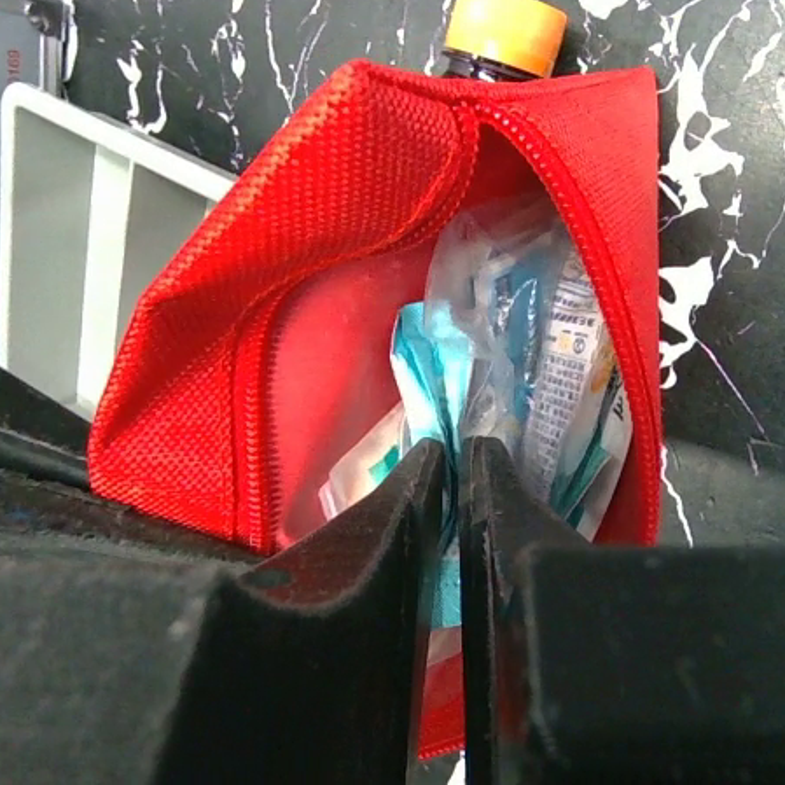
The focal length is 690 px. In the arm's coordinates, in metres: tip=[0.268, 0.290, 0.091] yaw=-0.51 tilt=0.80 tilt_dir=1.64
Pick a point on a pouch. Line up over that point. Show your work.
Pouch: at (252, 369)
Spot straight below the gripper: (451, 449)
Gap right in the picture ≈ -0.020 m
Gap up in the picture ≈ 0.023 m
Picture right, in the arm's axes = (cos(yaw), sin(yaw)) = (cos(-0.51), sin(-0.51)) = (0.873, -0.488)
Picture up, in the arm's axes = (-sin(yaw), cos(yaw)) = (0.488, 0.873)
Move = gap right * picture right + gap up * picture up = -0.020 * (0.873, -0.488) + 0.023 * (0.488, 0.873) = (-0.006, 0.030) m
New position = tip + move = (0.268, 0.290) + (-0.006, 0.030) = (0.262, 0.320) m
Length of the move = sqrt((-0.006)^2 + 0.030^2) = 0.031 m
Lined up to begin with (within 0.02 m)? 0.031 >= 0.02, so no
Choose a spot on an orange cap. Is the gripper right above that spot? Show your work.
Orange cap: at (500, 25)
Spot straight below the gripper: (451, 449)
Gap right in the picture ≈ -0.009 m, after correcting for the viewing angle (in raw pixels, the point is right of the landing spot)
Gap up in the picture ≈ 0.094 m
Picture right, in the arm's axes = (cos(yaw), sin(yaw)) = (cos(-0.51), sin(-0.51)) = (0.873, -0.488)
Picture up, in the arm's axes = (-sin(yaw), cos(yaw)) = (0.488, 0.873)
Move = gap right * picture right + gap up * picture up = -0.009 * (0.873, -0.488) + 0.094 * (0.488, 0.873) = (0.038, 0.086) m
New position = tip + move = (0.268, 0.290) + (0.038, 0.086) = (0.306, 0.376) m
Length of the move = sqrt(0.038^2 + 0.086^2) = 0.094 m
Lined up (within 0.02 m)? 0.094 >= 0.02, so no
